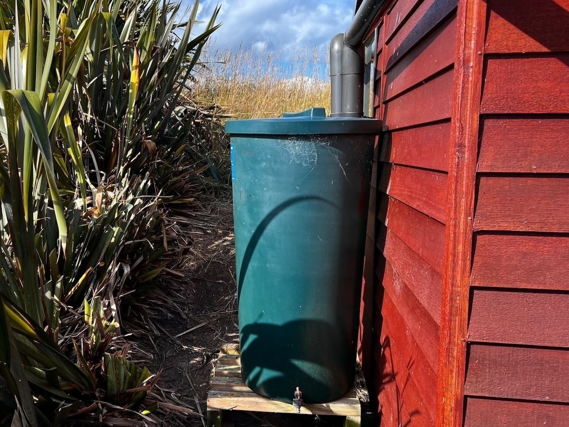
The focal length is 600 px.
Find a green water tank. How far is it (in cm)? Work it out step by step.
Position in the image: (301, 249)
Endpoints: (290, 400), (303, 112)
Span in the image = √((303 - 290)² + (400 - 112)²) = 288 px
True span ≈ 114.1 cm
Depth = focal length · true span / span in the image = 600 · 114.1 / 288 = 237.7 cm
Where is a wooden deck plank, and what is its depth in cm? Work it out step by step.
Position in the image: (254, 402)
Endpoints: (212, 381), (359, 415)
Span in the image = √((359 - 212)² + (415 - 381)²) = 151 px
True span ≈ 63.6 cm
Depth = focal length · true span / span in the image = 600 · 63.6 / 151 = 252.7 cm
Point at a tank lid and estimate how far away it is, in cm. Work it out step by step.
Position in the image: (303, 125)
Endpoints: (226, 126), (381, 123)
Span in the image = √((381 - 226)² + (126 - 123)²) = 155 px
True span ≈ 58.2 cm
Depth = focal length · true span / span in the image = 600 · 58.2 / 155 = 225.3 cm
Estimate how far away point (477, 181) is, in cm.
162.7
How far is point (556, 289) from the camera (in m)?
1.602
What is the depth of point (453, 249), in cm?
167.2
